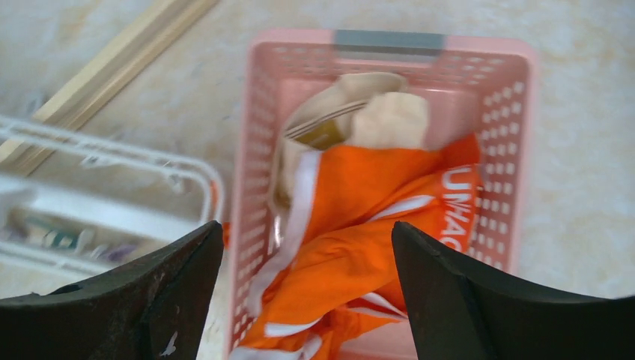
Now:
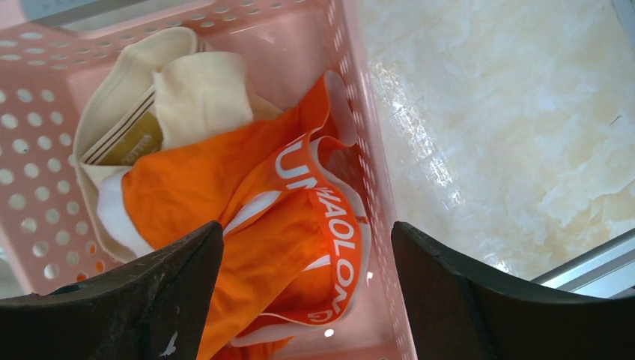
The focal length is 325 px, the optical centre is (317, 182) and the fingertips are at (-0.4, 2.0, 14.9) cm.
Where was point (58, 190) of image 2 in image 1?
[264, 149]
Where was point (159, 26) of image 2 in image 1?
[382, 69]
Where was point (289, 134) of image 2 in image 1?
[438, 164]
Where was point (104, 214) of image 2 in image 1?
[299, 176]
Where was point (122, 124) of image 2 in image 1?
[315, 121]
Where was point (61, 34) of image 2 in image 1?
[329, 55]
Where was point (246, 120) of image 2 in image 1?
[415, 145]
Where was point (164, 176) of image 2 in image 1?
[350, 163]
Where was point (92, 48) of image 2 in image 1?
[327, 68]
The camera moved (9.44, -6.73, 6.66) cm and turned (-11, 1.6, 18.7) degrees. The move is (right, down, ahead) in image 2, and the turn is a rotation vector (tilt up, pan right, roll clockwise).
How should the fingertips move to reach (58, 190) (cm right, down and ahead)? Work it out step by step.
Match in image 1: (264, 149)
Lens distortion: small
Without the rotation = (264, 149) rotated by (11, -1.6, -18.7) degrees = (234, 106)
Disparity in x = 234 - 58 = 176 px
Pixels from centre = 234 - 317 = -83 px
Depth = (focal length * move right - pixels from centre * move ahead) / disparity = (325 * 9.44 - (-83) * 6.66) / 176 = (3068 - (-552.78)) / 176 = 3620.78 / 176 = 20.6 cm
Right of the camera ~ -16.7 cm
Down from the camera ~ 0.6 cm
Offset = (right, down, depth) - fingertips = (-16.7, 0.6, 20.6) - (-0.4, 2.0, 14.9) = (-16.3, -1.4, 5.7) cm
If I closed now, would that point be between the fingertips? no
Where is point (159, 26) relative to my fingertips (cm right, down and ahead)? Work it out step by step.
Match in image 1: (382, 69)
Lens distortion: small
Without the rotation = (382, 69) rotated by (11, -1.6, -18.7) degrees = (325, -21)
Disparity in x = 325 - 159 = 166 px
Pixels from centre = 325 - 317 = 8 px
Depth = (focal length * move right - pixels from centre * move ahead) / disparity = (325 * 9.44 - 8 * 6.66) / 166 = (3068 - 53.28) / 166 = 3014.72 / 166 = 18.2 cm
Right of the camera ~ -9.0 cm
Down from the camera ~ -8.8 cm
Offset = (right, down, depth) - fingertips = (-9.0, -8.8, 18.2) - (-0.4, 2.0, 14.9) = (-8.6, -10.8, 3.3) cm
If I closed now, would that point be between the fingertips? no
